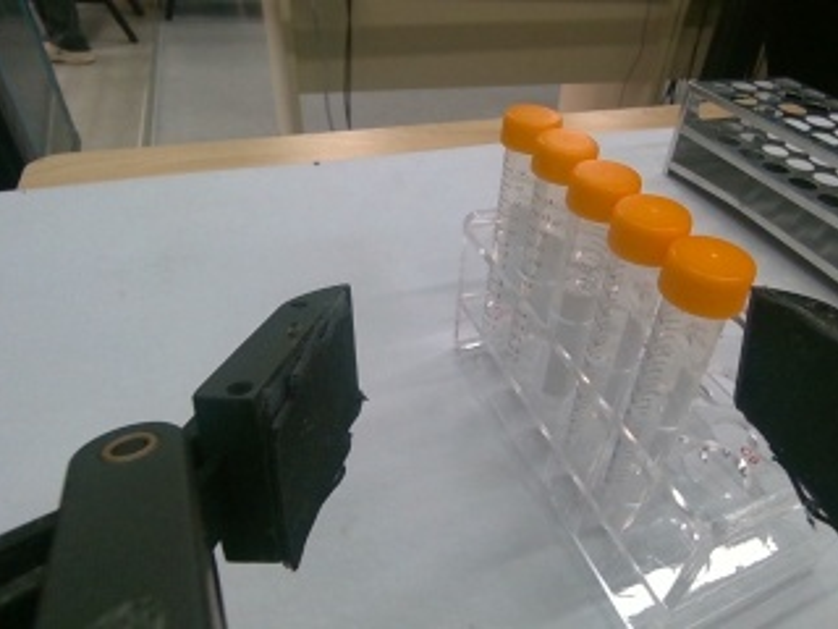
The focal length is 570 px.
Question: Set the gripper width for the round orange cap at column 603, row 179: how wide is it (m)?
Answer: 0.016 m

